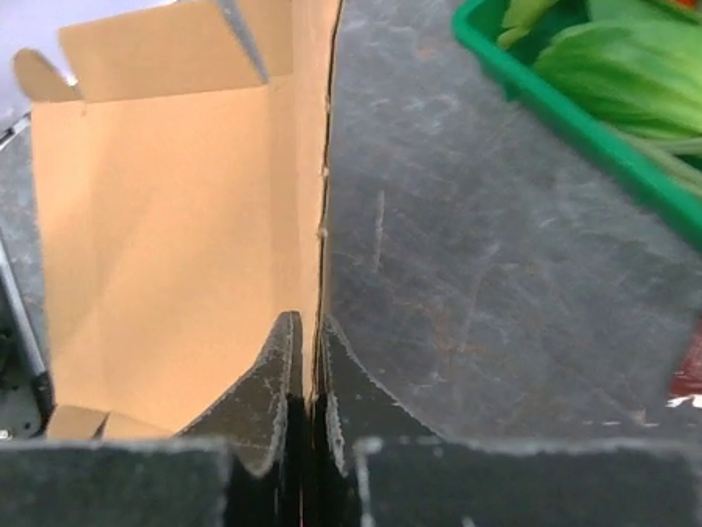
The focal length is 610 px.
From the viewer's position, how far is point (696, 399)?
1.247ft

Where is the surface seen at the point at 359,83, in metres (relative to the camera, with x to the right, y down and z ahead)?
(0.007, -0.159, 0.536)

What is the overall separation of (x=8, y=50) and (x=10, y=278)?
0.892 ft

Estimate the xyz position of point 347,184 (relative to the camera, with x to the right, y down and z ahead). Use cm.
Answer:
(-0.4, -6.5, 50.6)

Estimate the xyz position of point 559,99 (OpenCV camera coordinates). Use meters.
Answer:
(0.136, -0.108, 0.406)

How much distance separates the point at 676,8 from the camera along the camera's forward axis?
39.3 cm

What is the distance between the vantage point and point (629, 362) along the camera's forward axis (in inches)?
15.74

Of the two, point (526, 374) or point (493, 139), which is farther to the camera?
point (493, 139)

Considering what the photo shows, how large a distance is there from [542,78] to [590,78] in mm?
33

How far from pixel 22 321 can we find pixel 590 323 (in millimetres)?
493

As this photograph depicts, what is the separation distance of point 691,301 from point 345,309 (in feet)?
0.76

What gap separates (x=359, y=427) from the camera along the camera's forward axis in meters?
0.08

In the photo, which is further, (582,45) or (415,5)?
(415,5)

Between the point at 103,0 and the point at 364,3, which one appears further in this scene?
the point at 103,0

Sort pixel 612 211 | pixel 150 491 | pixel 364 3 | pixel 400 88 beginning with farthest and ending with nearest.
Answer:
pixel 364 3 → pixel 400 88 → pixel 612 211 → pixel 150 491

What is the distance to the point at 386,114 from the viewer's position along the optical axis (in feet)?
1.70

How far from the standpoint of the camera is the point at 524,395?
0.41m

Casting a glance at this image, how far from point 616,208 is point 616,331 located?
88 millimetres

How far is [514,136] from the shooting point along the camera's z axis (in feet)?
1.56

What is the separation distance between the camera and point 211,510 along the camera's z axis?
35 millimetres

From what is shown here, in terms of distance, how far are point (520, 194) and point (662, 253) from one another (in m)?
0.10

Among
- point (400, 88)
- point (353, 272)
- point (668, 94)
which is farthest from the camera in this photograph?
point (400, 88)

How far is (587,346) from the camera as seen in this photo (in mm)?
410
